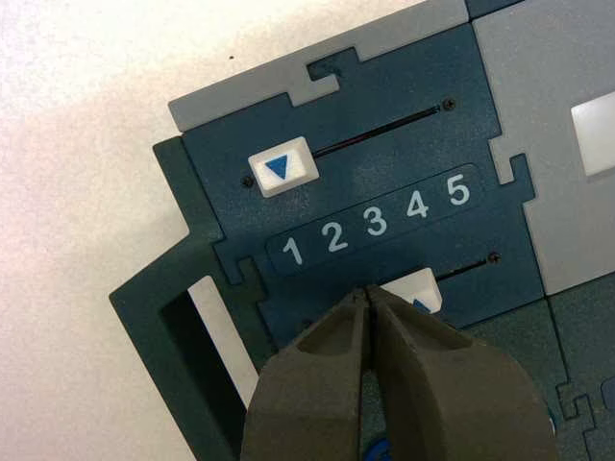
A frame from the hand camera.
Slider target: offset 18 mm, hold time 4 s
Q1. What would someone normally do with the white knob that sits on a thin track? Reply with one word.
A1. Slide

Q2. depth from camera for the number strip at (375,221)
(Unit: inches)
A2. 5.6

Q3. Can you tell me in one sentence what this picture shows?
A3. A dark gripper reaches over a blue, grey and dark green panel made of interlocking pieces, with white sliders and a row of numbers, resting on a pale surface.

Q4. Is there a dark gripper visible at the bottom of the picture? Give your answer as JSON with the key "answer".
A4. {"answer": "yes"}

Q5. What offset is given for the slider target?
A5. 18 mm

